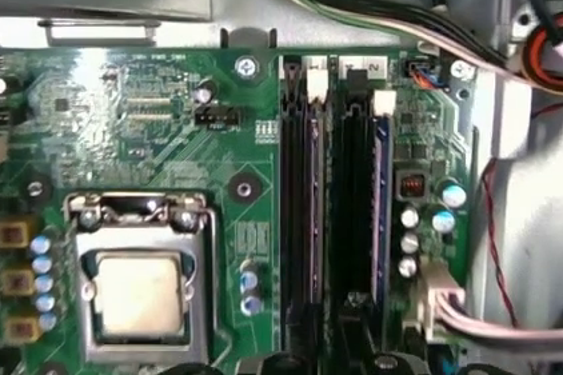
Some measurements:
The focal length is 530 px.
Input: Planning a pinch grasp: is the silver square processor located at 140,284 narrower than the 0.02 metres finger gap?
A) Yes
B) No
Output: B)
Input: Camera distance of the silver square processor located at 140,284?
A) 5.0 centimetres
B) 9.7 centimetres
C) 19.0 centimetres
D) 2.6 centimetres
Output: C)
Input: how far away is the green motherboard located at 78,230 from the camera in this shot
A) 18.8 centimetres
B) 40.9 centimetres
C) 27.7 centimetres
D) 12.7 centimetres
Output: A)
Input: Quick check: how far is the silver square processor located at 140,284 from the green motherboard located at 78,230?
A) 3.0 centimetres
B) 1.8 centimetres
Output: A)
